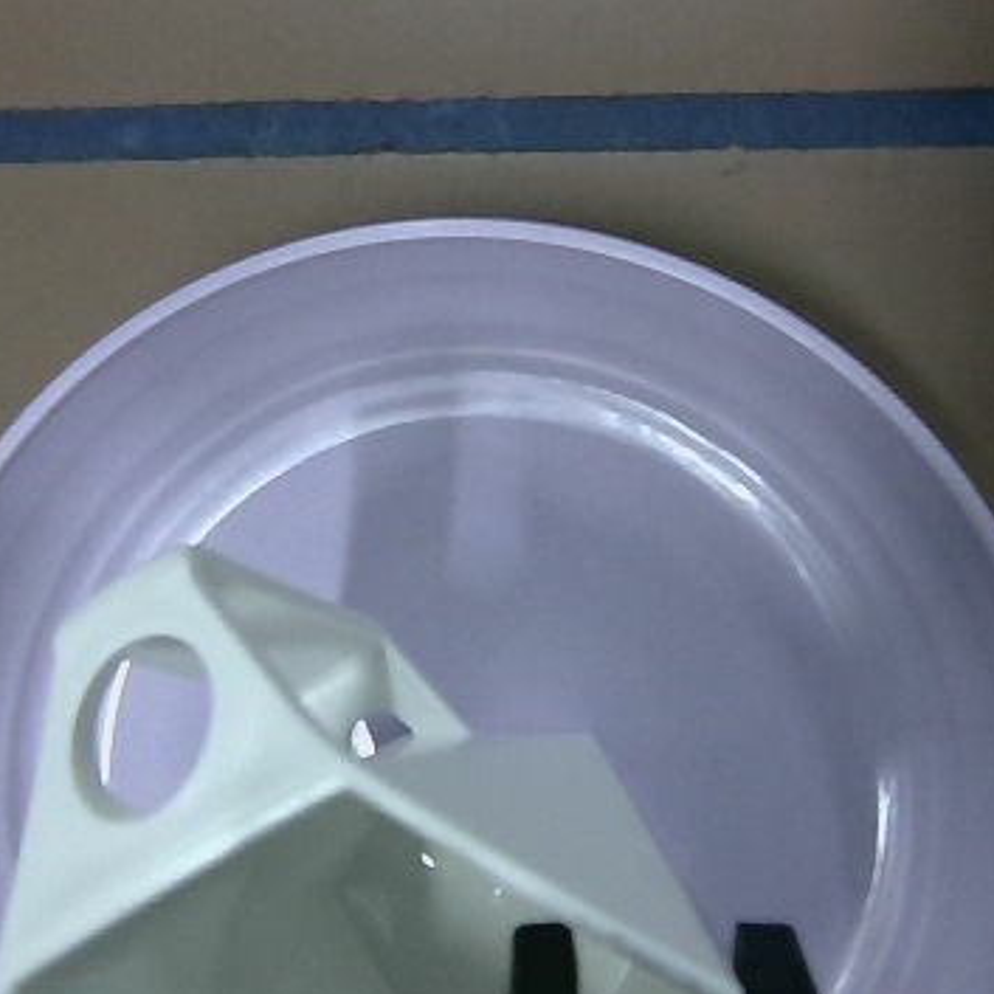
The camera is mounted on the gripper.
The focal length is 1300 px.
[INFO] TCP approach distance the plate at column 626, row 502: 7.2 centimeters.
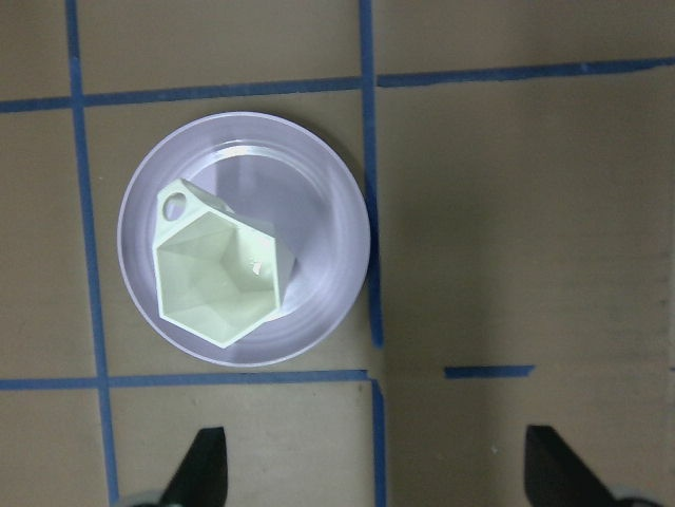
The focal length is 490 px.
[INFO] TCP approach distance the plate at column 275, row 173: 24.3 centimeters.
